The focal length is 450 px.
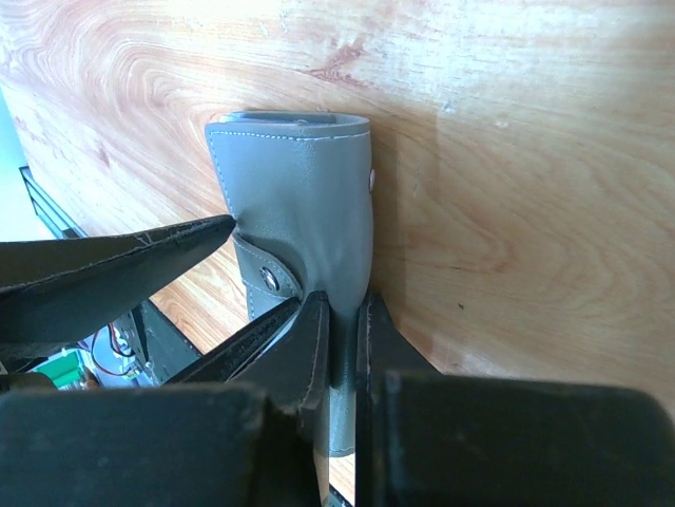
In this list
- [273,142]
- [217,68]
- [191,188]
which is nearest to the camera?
[273,142]

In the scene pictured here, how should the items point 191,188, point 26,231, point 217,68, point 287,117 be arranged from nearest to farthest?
point 287,117 < point 217,68 < point 191,188 < point 26,231

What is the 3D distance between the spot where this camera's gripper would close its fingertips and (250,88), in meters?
0.082

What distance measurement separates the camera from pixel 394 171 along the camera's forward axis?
125mm

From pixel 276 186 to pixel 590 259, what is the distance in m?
0.083

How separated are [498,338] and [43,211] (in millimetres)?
670

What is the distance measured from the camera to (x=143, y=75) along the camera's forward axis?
0.226m

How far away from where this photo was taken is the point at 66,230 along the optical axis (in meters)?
0.526

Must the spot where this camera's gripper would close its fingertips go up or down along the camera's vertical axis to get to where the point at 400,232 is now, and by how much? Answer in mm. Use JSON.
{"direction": "up", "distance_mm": 23}

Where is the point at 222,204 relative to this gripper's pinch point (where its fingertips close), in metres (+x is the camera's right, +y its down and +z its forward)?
(-0.050, -0.040, 0.062)

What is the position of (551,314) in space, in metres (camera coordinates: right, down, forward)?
(0.050, 0.014, 0.104)

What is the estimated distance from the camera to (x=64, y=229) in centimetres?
54.7

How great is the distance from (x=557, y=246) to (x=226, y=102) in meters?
0.135

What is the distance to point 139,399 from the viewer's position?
34 mm

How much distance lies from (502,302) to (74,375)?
0.694 m

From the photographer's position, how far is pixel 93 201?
398mm

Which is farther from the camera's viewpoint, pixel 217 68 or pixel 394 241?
pixel 217 68

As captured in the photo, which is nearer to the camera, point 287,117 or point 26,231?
point 287,117

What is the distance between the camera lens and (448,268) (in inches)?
4.83

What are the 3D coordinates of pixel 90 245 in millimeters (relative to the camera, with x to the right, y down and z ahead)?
(-67, -2, 123)

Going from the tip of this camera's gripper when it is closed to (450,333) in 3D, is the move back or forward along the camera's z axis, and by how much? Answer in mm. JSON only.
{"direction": "back", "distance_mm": 19}

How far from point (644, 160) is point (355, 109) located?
0.073 metres

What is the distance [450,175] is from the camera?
0.111 m

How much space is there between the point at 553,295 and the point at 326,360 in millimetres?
54

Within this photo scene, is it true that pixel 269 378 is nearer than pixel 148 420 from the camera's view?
No

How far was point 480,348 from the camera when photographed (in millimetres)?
124

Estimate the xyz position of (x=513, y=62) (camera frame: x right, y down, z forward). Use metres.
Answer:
(0.036, -0.039, 0.091)
